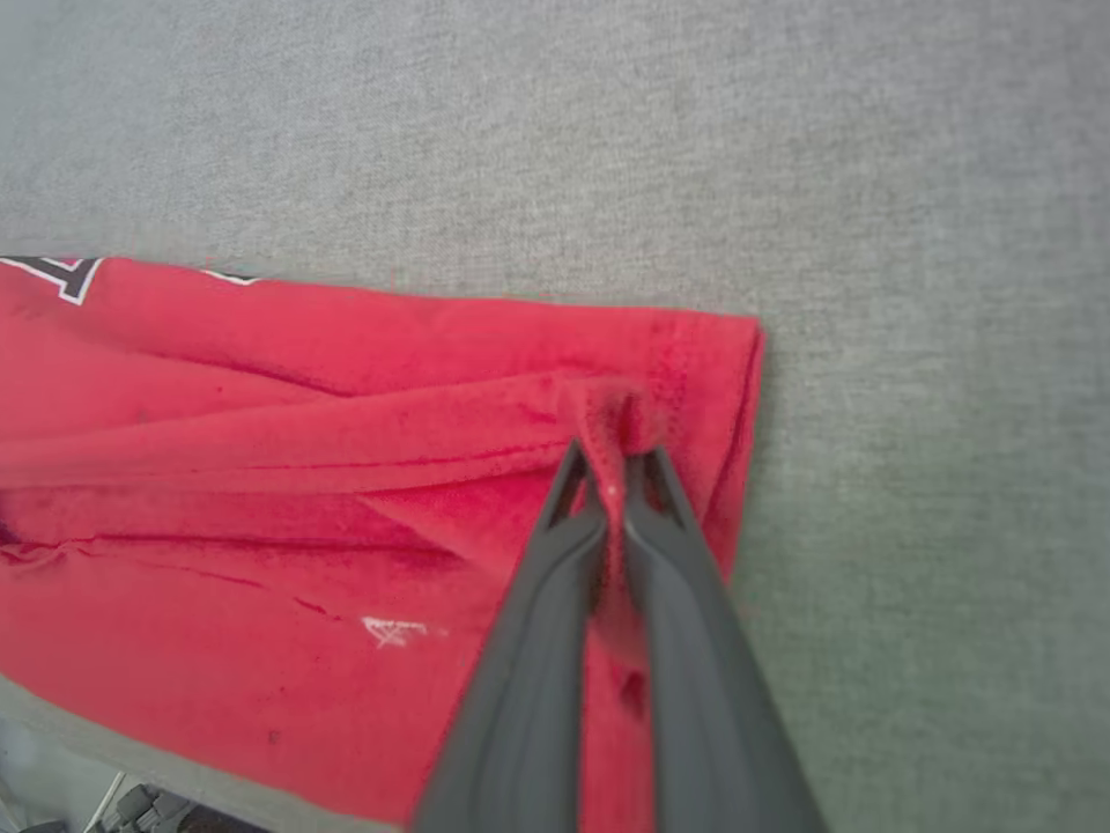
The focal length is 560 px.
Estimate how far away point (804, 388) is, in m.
0.121
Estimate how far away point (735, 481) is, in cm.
12.1
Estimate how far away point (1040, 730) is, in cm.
10.2
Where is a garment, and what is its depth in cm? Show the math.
Location: (214, 464)
Edges: (273, 785), (319, 287)
Size in the image = √((319 - 273)² + (785 - 287)²) = 500 px
Actual size ≈ 14.2 cm
Distance = focal length · actual size / size in the image = 560 · 14.2 / 500 = 15.9 cm
